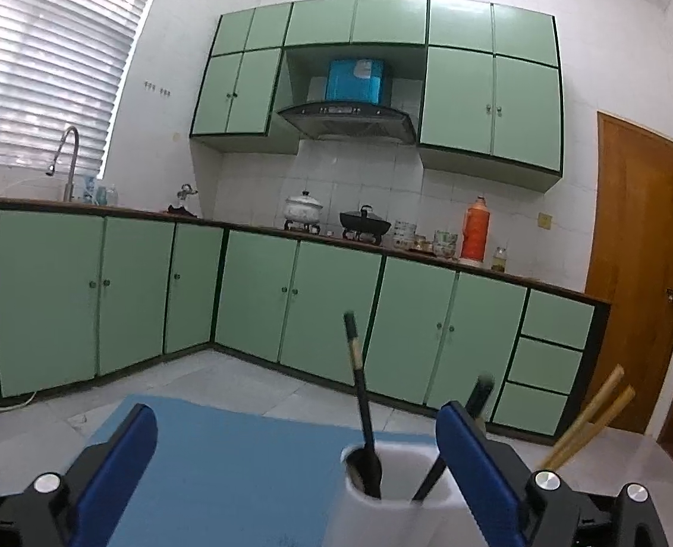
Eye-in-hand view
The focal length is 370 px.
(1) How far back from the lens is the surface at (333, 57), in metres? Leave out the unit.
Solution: 2.126
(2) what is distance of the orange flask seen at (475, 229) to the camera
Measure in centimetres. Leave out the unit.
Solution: 171.0
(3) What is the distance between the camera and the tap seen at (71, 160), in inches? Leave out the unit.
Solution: 56.1
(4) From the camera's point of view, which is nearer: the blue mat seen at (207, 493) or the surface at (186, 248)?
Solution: blue mat seen at (207, 493)
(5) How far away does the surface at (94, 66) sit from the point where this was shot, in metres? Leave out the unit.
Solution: 1.443
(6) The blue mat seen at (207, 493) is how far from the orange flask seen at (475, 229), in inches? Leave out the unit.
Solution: 66.5
